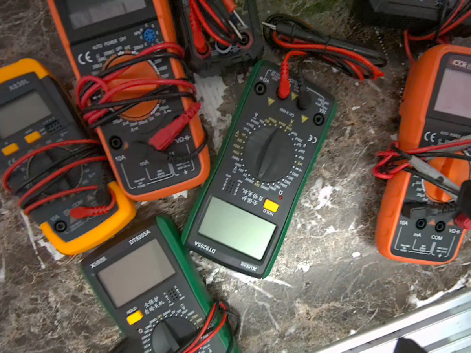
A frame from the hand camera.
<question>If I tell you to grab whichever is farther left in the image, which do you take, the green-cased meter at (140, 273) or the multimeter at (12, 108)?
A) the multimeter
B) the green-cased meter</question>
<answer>A)</answer>
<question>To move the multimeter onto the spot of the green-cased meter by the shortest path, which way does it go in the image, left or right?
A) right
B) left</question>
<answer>A)</answer>
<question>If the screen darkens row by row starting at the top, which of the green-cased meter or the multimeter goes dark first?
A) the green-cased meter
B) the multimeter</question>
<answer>B)</answer>
